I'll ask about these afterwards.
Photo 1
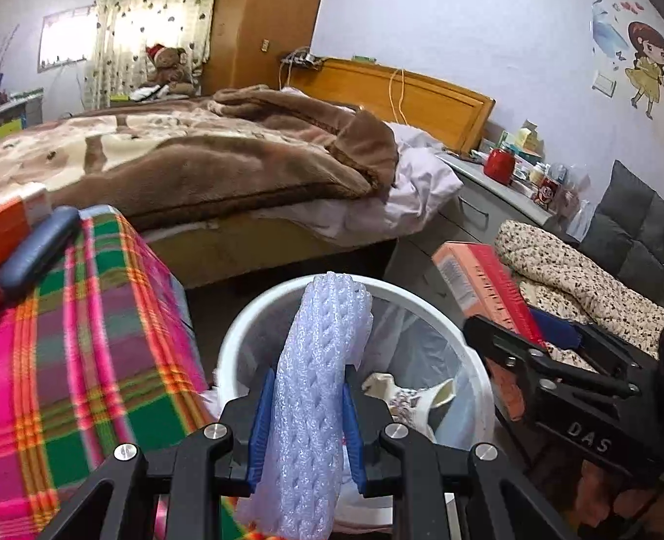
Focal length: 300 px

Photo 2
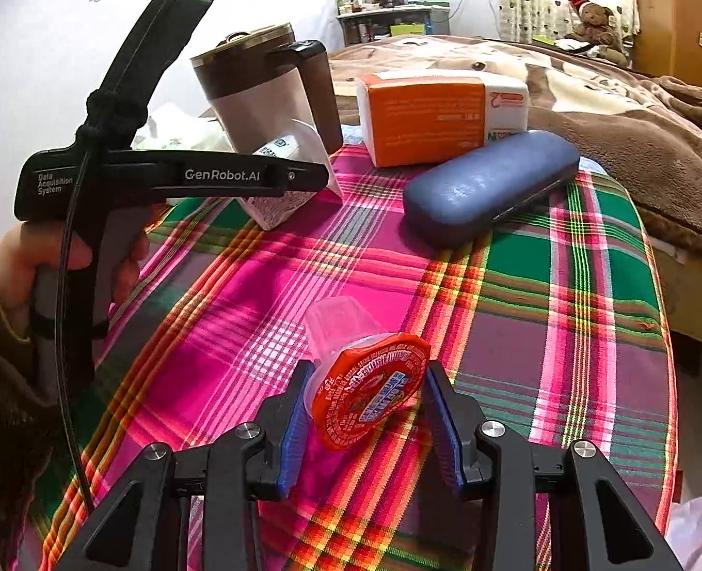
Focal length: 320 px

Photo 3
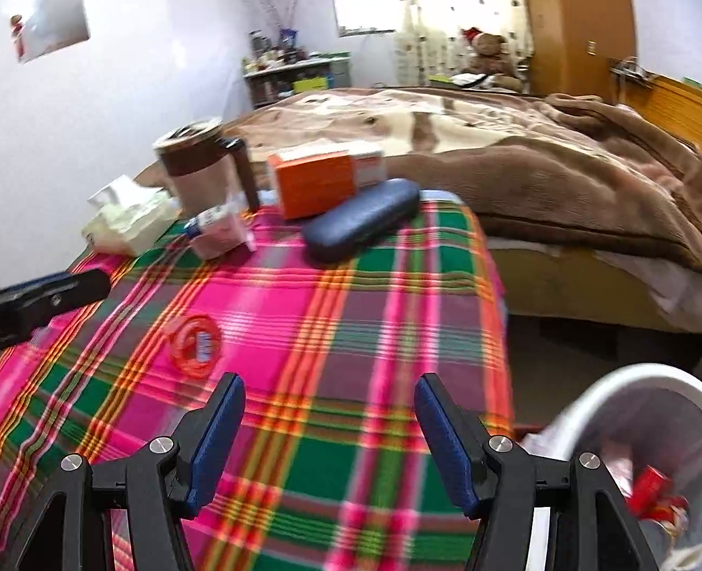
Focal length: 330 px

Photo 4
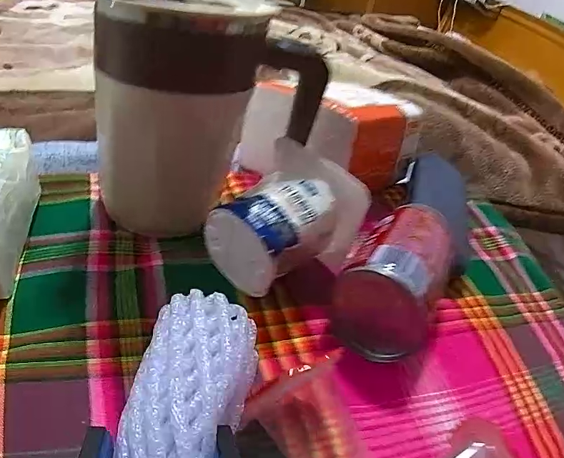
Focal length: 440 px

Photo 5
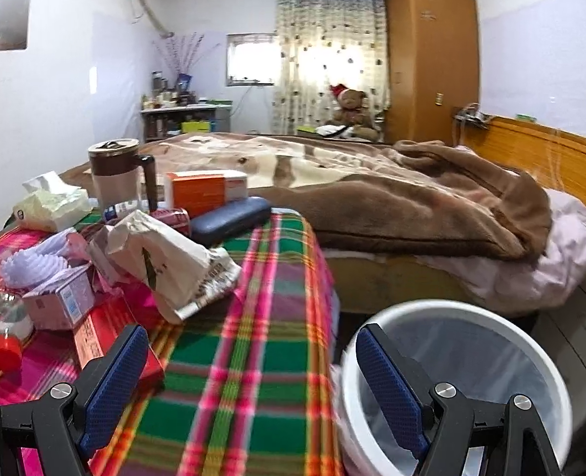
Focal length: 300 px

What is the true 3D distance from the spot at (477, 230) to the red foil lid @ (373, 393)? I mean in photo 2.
I get 113 mm.
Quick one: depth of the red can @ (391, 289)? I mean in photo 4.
185 mm.
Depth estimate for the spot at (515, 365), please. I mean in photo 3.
Approximately 734 mm.
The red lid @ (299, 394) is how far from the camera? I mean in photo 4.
Estimated at 178 mm.
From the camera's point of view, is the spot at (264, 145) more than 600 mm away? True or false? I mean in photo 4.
false
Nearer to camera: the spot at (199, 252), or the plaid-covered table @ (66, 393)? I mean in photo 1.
The plaid-covered table @ (66, 393) is nearer.
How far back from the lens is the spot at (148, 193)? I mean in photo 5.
Roughly 428 mm from the viewpoint.
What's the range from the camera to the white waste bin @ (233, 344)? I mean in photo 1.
217 mm or so.
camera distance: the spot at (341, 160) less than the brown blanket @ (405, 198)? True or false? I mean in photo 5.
false
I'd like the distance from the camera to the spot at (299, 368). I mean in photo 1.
It's roughly 106 mm from the lens.
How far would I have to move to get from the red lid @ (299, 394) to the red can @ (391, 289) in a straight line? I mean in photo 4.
They're about 60 mm apart.
